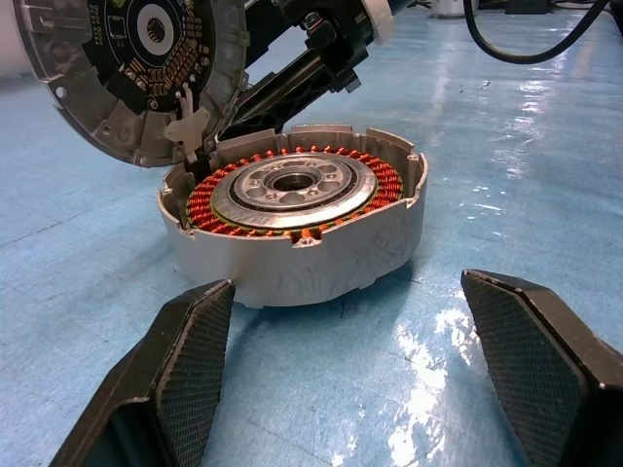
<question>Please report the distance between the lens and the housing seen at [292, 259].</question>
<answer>3.7in.</answer>
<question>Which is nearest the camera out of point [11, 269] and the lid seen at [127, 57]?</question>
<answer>The lid seen at [127, 57].</answer>
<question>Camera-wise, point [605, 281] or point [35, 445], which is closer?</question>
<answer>Point [35, 445].</answer>
